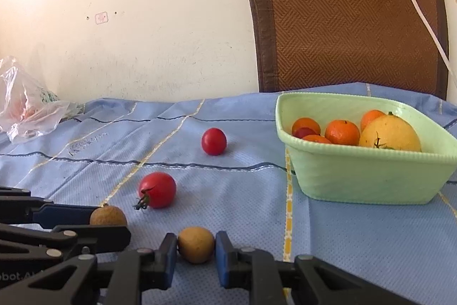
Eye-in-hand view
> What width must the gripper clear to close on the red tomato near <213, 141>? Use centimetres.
2.7cm
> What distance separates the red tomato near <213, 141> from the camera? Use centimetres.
28.0cm
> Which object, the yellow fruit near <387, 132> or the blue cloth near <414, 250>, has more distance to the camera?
The yellow fruit
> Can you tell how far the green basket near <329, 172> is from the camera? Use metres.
0.169m
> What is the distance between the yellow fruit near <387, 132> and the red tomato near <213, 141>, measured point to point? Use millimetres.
174mm
